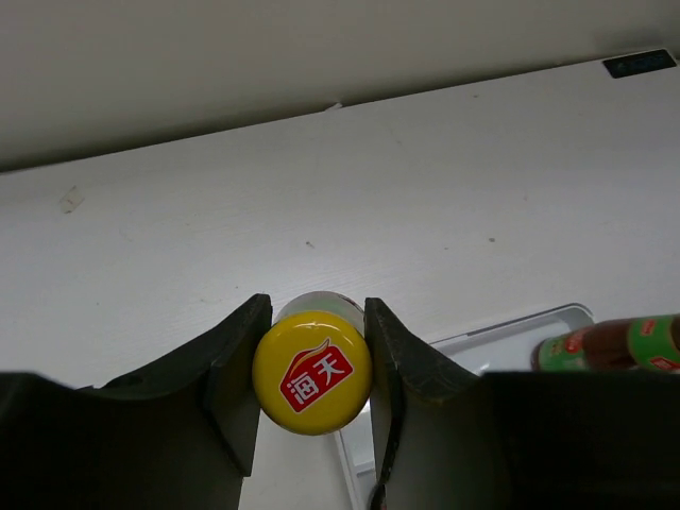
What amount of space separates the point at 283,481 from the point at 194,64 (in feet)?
1.358

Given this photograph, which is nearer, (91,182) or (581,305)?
(581,305)

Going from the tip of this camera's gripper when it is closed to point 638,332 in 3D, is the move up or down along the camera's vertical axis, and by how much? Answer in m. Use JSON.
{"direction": "down", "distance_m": 0.035}

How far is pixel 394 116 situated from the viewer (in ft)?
1.721

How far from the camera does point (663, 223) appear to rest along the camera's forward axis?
493 mm

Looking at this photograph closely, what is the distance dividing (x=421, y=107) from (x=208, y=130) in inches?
10.61

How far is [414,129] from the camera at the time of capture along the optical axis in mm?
520

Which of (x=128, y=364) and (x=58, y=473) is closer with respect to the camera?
(x=58, y=473)

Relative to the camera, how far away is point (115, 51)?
0.388 meters

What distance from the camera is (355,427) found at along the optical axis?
1.252 feet

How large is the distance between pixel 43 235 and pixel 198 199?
0.541 feet

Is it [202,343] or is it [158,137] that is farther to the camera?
[158,137]

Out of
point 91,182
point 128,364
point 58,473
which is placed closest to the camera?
point 58,473

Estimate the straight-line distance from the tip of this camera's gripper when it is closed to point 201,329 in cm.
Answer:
29.7

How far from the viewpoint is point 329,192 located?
479 millimetres

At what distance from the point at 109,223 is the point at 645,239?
609 mm

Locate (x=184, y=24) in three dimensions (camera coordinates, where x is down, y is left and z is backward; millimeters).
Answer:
(-217, 137, -383)

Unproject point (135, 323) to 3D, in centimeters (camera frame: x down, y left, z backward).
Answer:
(6.4, 19.5, -41.1)

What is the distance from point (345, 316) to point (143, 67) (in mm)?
404

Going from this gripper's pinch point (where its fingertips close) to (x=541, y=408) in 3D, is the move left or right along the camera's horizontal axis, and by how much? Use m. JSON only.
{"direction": "right", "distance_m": 0.021}

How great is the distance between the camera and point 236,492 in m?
0.099

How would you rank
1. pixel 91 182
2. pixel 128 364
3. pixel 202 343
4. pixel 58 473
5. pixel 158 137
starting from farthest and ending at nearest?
1. pixel 158 137
2. pixel 91 182
3. pixel 128 364
4. pixel 202 343
5. pixel 58 473

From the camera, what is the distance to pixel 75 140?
18.60 inches

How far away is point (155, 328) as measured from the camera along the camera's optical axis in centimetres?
41.1

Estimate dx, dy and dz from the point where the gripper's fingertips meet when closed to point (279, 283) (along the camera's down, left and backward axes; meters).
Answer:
(0.008, 0.049, -0.287)

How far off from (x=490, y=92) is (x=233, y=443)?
0.575m

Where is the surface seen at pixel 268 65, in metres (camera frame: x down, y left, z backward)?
(-0.211, 0.069, -0.451)
